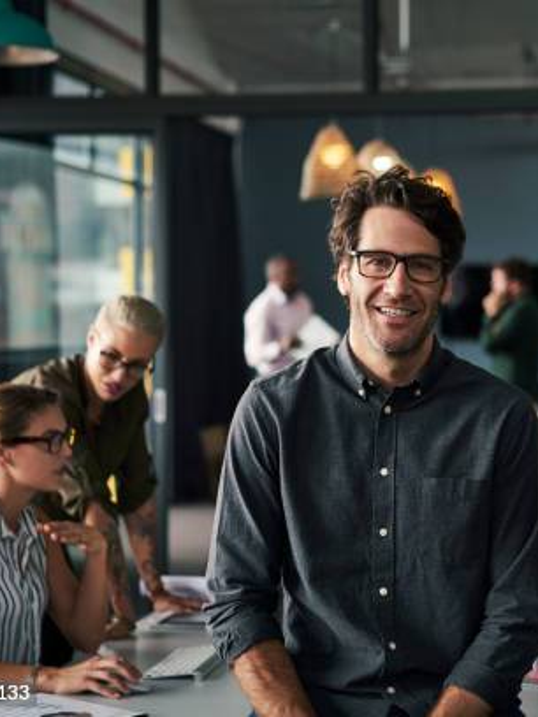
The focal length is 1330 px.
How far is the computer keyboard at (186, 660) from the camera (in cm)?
258.8
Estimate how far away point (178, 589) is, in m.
3.137
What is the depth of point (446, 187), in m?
8.078
